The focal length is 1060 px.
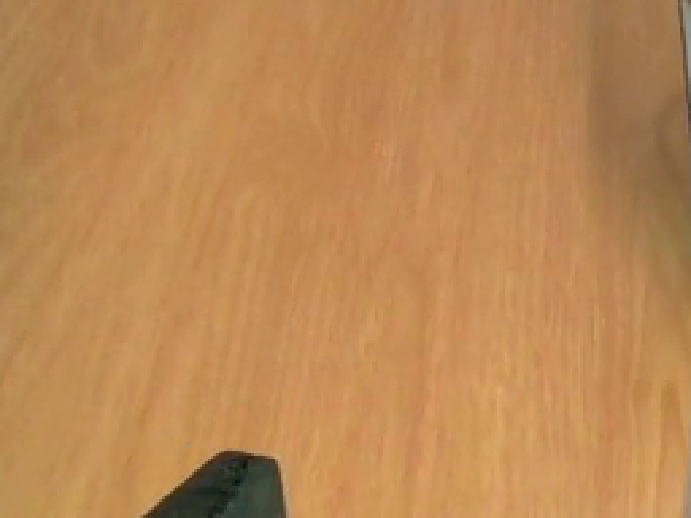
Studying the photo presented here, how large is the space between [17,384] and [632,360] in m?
0.267

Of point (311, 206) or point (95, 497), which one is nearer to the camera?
point (95, 497)

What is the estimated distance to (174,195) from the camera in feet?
1.741

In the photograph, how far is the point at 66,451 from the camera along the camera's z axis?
17.33 inches

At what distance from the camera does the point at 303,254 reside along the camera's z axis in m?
0.512

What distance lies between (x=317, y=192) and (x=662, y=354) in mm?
187

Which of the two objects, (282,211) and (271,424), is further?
(282,211)

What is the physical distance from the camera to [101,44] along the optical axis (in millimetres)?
599

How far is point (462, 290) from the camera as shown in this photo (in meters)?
0.505

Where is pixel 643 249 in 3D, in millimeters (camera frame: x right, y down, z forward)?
(153, -4, 531)

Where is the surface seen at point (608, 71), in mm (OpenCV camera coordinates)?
(160, -114, 624)

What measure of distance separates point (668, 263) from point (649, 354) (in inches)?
2.42

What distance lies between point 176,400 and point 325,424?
6.2cm

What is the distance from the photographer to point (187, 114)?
1.866 ft

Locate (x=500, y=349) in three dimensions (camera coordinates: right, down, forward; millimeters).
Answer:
(71, 41, 485)

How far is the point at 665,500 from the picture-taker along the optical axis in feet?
1.447

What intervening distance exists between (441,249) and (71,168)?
0.186m

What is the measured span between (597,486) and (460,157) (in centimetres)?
19.7

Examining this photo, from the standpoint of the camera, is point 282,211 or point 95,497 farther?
point 282,211

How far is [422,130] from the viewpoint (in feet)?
1.888

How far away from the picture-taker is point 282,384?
1.529ft
